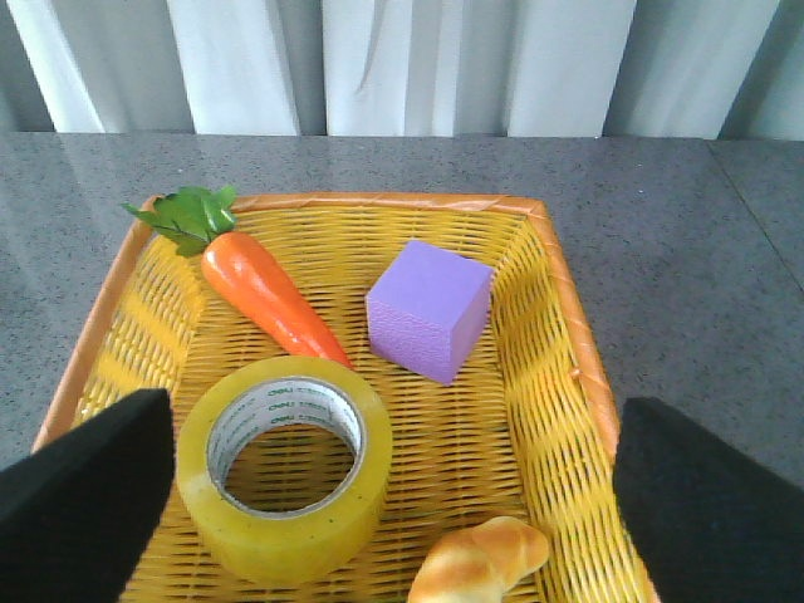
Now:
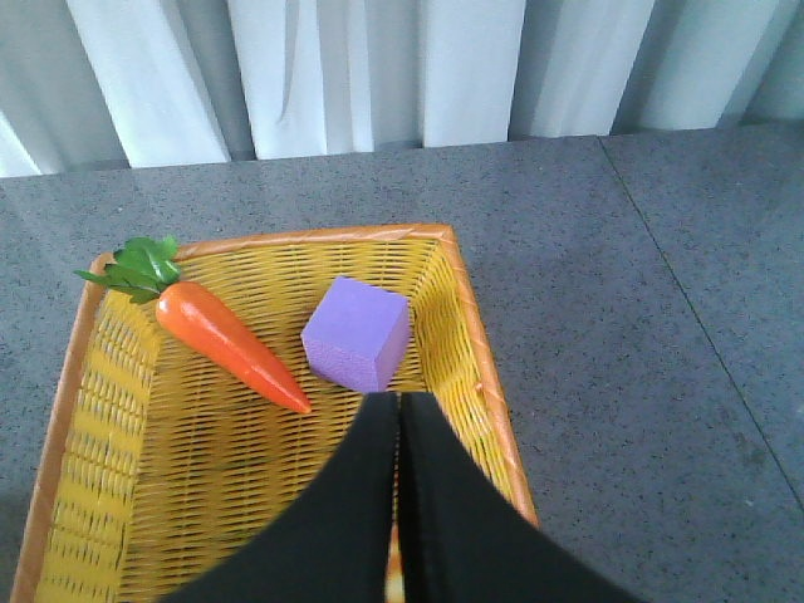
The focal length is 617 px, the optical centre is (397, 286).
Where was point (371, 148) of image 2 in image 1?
[451, 134]
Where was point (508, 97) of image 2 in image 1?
[608, 83]
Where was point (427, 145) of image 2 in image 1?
[512, 134]
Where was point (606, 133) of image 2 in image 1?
[713, 137]
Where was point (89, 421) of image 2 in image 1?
[116, 369]
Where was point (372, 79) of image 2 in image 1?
[460, 53]
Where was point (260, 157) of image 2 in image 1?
[332, 133]
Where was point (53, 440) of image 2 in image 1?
[71, 380]
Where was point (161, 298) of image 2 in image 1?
[210, 247]
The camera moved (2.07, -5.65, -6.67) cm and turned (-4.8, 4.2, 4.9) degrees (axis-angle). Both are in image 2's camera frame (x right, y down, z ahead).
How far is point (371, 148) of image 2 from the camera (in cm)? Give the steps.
Same point in image 1: (451, 134)
Lens distortion: small
Corrected for the turn = (451, 134) rotated by (4.8, -4.2, -4.9) degrees = (391, 76)
Parallax in y = 76 - 148 = -72 px
Pixels from centre = 76 - 286 = -210 px
Depth = (focal length · move down - pixels from centre · move ahead) / parallax = (617 · (-5.65) - (-210) · (-6.67)) / (-72) = (-3486.05 - 1400.7) / (-72) = -4886.75 / (-72) = 67.9 cm
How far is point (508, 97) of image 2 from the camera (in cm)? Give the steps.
Same point in image 1: (608, 83)
Lens distortion: small
Corrected for the turn = (608, 83) rotated by (4.8, -4.2, -4.9) degrees = (544, 13)
Parallax in y = 13 - 97 = -84 px
Pixels from centre = 13 - 286 = -273 px
Depth = (focal length · move down - pixels from centre · move ahead) / parallax = (617 · (-5.65) - (-273) · (-6.67)) / (-84) = (-3486.05 - 1820.91) / (-84) = -5306.96 / (-84) = 63.2 cm
